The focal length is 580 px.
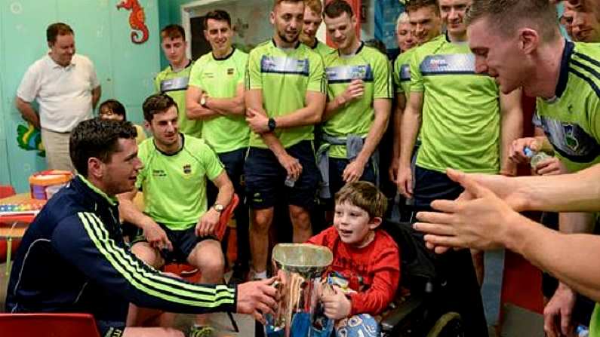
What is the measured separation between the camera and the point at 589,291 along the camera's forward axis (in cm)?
91

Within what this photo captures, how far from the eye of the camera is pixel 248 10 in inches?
216

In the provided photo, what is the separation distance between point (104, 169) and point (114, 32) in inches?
148

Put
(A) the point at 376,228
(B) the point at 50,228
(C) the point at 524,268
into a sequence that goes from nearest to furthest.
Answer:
(B) the point at 50,228 → (A) the point at 376,228 → (C) the point at 524,268

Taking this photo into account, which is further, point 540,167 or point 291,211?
point 291,211

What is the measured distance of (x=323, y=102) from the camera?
3.25m

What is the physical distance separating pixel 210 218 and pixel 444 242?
1.99 m

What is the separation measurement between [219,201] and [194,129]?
3.23 ft

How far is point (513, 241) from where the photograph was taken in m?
0.97

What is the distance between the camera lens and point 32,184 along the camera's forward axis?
9.82ft

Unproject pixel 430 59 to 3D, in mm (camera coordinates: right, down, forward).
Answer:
(637, -534, 2830)

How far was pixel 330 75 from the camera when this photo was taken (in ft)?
10.8

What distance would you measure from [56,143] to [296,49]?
251 centimetres

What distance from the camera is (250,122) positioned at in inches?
131

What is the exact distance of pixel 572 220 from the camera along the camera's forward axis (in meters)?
1.58

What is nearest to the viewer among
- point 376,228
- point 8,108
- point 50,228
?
point 50,228

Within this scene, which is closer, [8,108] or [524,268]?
[524,268]

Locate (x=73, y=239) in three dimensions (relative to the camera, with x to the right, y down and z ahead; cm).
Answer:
(-70, 22, 179)

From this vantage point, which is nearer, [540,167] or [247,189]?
[540,167]

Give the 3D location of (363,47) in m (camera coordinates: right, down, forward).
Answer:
(0.36, -0.68, 3.26)

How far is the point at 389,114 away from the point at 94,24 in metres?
3.28

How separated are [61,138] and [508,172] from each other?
363cm

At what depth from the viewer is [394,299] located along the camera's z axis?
2.30 meters
